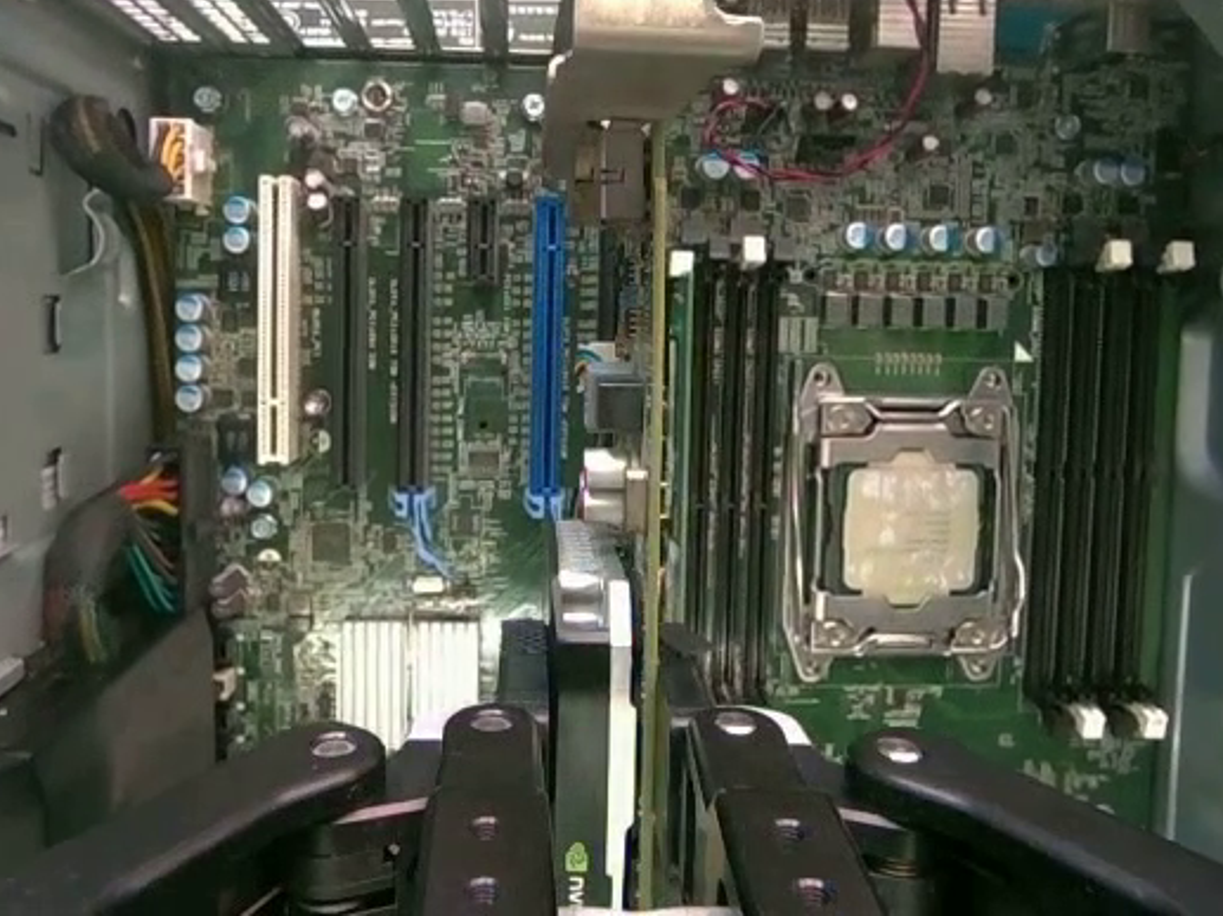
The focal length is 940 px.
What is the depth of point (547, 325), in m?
0.287
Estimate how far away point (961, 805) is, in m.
0.091
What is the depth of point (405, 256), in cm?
28.7
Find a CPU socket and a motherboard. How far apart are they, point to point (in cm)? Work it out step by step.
CPU socket: at (904, 562), depth: about 29.3 cm
Motherboard: at (921, 360), depth: about 29.5 cm
Difference in the image plane: about 6.4 cm
Depth difference = 29.5 - 29.3 = 0.2 cm
Total distance = sqrt(difference in the image plane^2 + depth difference^2) = sqrt(6.4^2 + 0.2^2) = 6.4 cm
